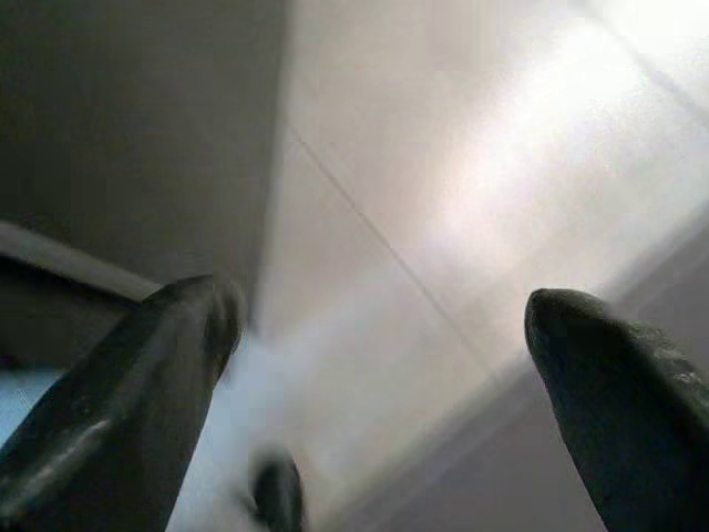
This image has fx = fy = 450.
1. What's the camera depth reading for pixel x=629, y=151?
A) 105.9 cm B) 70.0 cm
B)
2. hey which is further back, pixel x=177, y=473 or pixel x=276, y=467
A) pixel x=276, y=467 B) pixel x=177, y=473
A)
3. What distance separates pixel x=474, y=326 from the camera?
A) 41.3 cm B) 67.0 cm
B)
